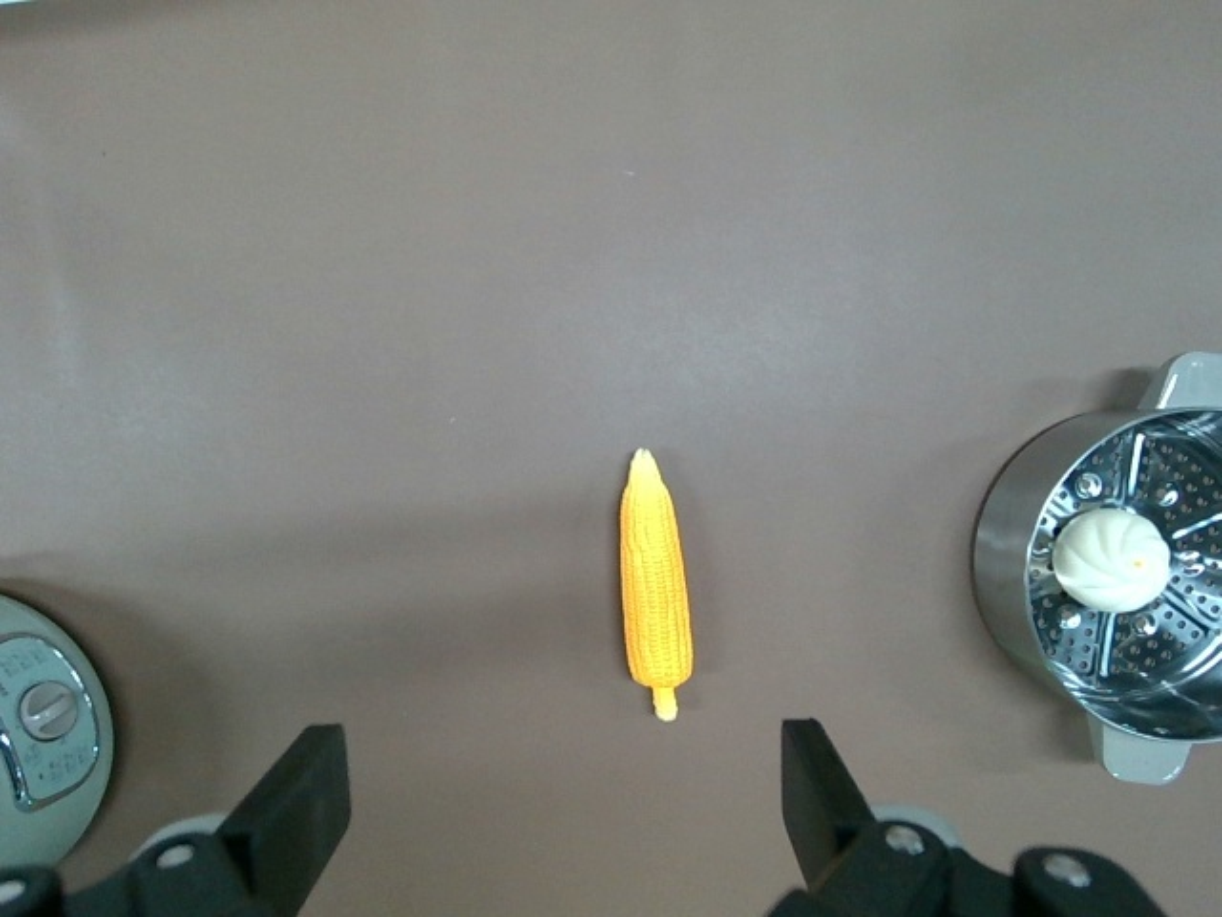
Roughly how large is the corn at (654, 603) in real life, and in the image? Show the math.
True size ≈ 21.5 cm
Edge pixels: (640, 449), (666, 721)
Size in pixels = √((666 - 640)² + (721 - 449)²) = 273 px
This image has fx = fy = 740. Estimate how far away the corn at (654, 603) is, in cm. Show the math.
Distance from the camera = focal length × true size / size in pixels = 740 × 21.5 / 273 = 58.3 cm
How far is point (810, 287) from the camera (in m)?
0.568
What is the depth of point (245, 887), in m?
0.100
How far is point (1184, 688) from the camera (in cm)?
57.1
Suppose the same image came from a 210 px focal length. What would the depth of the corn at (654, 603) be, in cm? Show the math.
Distance from the camera = focal length × true size / size in pixels = 210 × 21.5 / 273 = 16.5 cm
